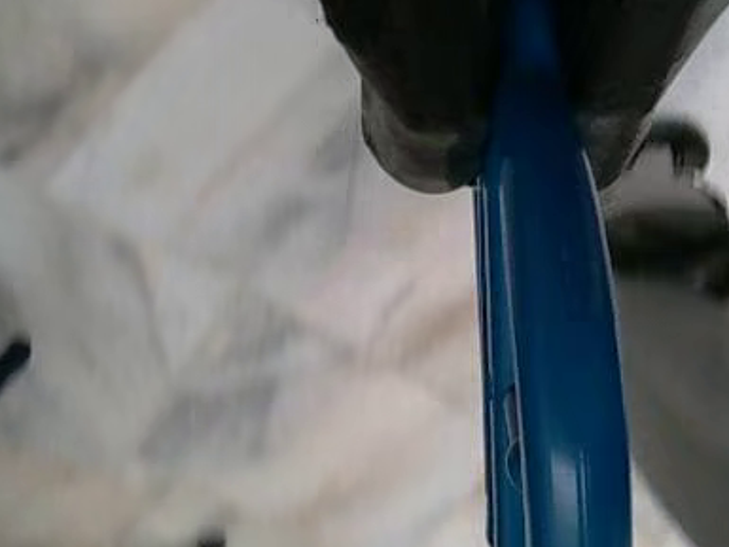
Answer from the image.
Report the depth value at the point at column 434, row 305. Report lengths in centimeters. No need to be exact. 77 centimeters or so.
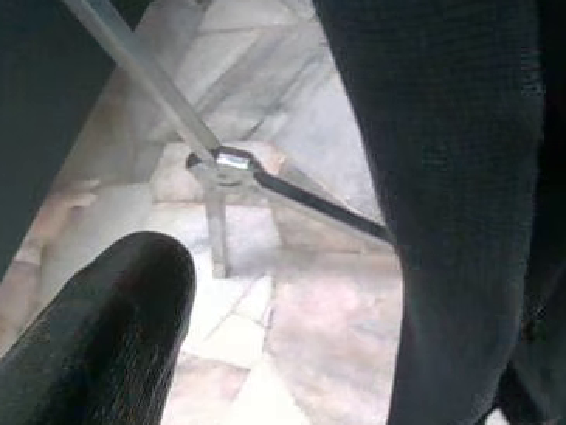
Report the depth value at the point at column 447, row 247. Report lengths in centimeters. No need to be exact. 10 centimeters or so.
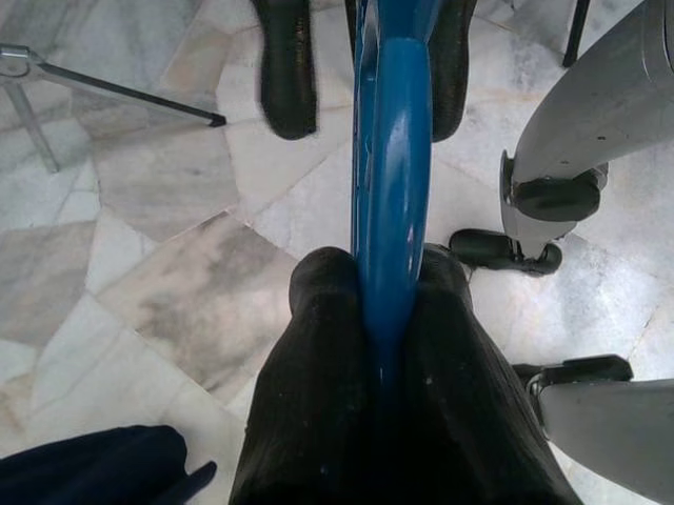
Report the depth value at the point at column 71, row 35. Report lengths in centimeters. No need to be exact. 97 centimeters or so.
